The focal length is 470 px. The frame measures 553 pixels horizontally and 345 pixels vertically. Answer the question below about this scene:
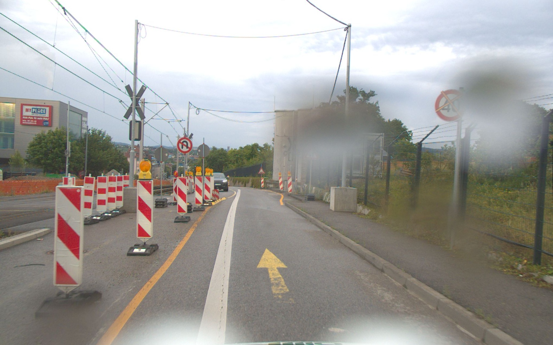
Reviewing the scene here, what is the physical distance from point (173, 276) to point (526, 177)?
1161 cm

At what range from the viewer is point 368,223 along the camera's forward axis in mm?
13629

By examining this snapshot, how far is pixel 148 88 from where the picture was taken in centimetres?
1752

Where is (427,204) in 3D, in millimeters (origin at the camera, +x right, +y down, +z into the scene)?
(4488, 1022, 14240)

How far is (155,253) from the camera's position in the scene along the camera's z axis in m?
8.52

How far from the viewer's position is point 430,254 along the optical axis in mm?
8189

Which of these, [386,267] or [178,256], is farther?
[178,256]

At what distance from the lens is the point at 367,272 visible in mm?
7202

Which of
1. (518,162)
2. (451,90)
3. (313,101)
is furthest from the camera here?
(313,101)

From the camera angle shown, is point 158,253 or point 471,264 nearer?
point 471,264

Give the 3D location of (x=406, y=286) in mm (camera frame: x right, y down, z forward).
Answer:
(1698, 1506, 6293)

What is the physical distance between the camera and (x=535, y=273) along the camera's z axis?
21.3 feet

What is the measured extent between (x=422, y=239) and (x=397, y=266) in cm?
352

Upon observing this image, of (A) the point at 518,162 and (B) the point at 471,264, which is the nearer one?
(B) the point at 471,264

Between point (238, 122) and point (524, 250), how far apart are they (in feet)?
104

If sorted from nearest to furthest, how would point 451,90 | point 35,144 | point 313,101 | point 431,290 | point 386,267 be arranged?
point 431,290
point 386,267
point 451,90
point 313,101
point 35,144

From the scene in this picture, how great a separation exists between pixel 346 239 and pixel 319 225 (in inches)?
128

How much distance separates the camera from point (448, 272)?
22.3 ft

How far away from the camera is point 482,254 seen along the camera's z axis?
7996mm

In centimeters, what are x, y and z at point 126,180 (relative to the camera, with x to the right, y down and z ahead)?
(-595, 41, 1793)

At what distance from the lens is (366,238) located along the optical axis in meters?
10.2

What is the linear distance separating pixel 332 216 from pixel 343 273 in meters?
8.36

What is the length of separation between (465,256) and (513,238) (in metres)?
0.85
